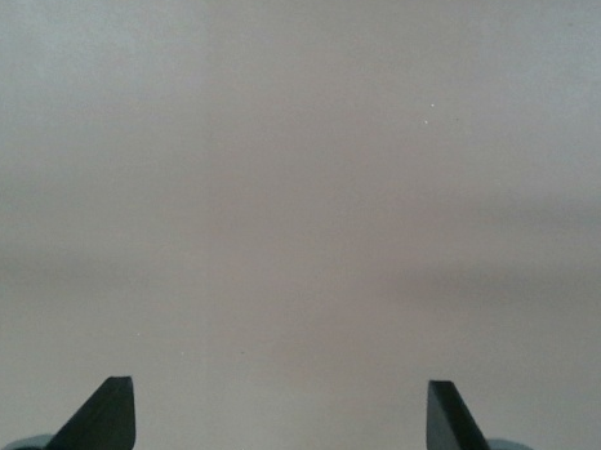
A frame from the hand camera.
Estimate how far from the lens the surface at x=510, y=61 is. approximately 51.5 centimetres
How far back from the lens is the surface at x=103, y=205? approximately 57.9 centimetres
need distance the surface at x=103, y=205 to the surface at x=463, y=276 approximately 42.4 centimetres
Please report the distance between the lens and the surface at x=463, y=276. approximately 57.7 centimetres
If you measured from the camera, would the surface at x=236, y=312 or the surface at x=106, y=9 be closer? the surface at x=106, y=9
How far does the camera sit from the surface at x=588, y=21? approximately 50.1 centimetres
